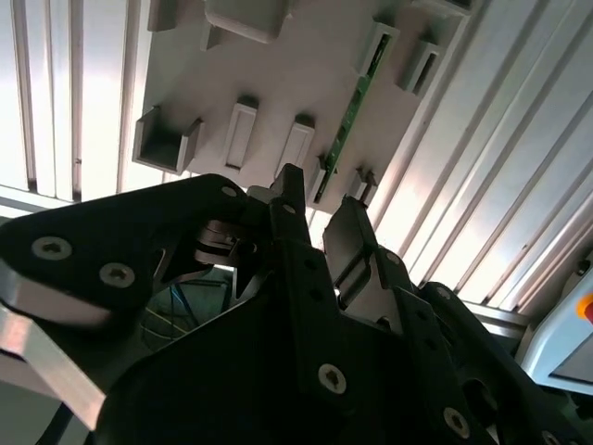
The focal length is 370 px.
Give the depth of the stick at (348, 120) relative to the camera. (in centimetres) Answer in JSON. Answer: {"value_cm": 28.7}
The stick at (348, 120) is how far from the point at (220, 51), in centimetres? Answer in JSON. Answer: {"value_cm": 10.9}
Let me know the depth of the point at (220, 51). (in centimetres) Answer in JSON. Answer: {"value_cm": 26.9}
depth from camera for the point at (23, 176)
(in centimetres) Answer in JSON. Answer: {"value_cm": 33.1}
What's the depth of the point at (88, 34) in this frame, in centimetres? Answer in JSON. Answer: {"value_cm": 27.0}
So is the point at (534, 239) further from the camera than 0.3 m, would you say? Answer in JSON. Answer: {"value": true}
